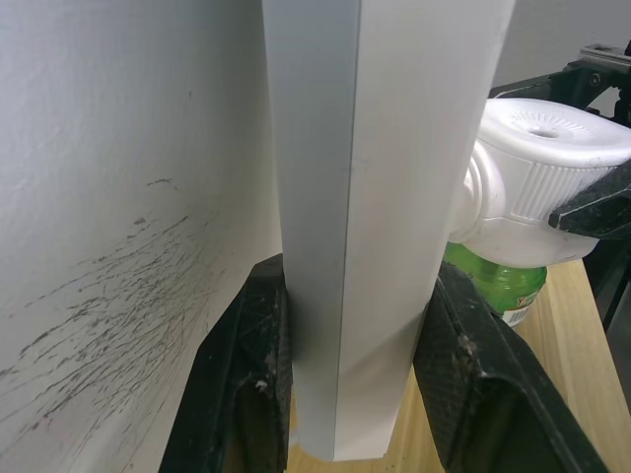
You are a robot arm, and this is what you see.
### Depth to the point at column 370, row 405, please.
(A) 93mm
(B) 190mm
A

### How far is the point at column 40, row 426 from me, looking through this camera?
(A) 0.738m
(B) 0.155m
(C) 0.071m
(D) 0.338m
C

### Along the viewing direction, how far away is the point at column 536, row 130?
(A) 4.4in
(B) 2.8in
A

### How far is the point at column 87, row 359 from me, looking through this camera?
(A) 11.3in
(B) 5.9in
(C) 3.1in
C

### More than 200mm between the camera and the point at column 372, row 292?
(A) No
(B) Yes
A

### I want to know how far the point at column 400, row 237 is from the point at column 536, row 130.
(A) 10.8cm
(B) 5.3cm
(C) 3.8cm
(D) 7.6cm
D

